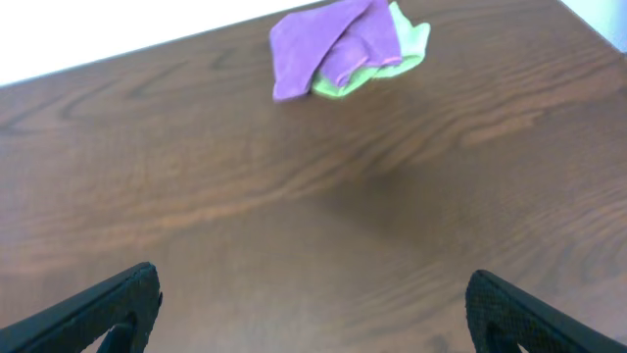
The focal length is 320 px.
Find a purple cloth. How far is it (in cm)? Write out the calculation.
Location: (336, 37)
Endpoints: (273, 60), (395, 29)
Size in the image = √((395 − 273)² + (60 − 29)²) = 126 px
True size ≈ 17.3 cm
Distance = focal length × true size / size in the image = 320 × 17.3 / 126 = 43.9 cm
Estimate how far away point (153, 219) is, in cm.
37.9
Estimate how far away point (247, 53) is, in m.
0.503
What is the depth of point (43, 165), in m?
0.433
